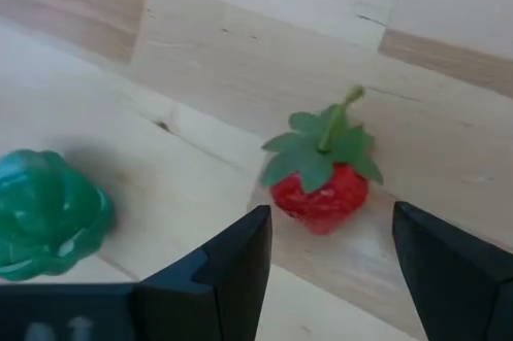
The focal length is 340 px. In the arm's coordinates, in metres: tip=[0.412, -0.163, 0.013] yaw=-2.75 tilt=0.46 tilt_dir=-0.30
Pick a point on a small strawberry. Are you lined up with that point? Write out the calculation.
Small strawberry: pixel (321, 181)
Going straight down, the gripper lands at: (330, 218)
Offset right in the picture ≈ -0.001 m
Offset up in the picture ≈ 0.013 m
Picture right, in the arm's axes = (cos(yaw), sin(yaw)) = (cos(-2.75), sin(-2.75)) = (-0.924, -0.382)
Picture up, in the arm's axes = (-sin(yaw), cos(yaw)) = (0.382, -0.924)
Move = offset right × picture right + offset up × picture up = -0.001 × (-0.924, -0.382) + 0.013 × (0.382, -0.924) = (0.006, -0.012) m
Target = tip + move = (0.412, -0.163) + (0.006, -0.012) = (0.418, -0.175) m
Length of the move = √(0.006² + (-0.012)²) = 0.013 m
Lined up (within 0.02 m)? 0.013 < 0.02, so yes
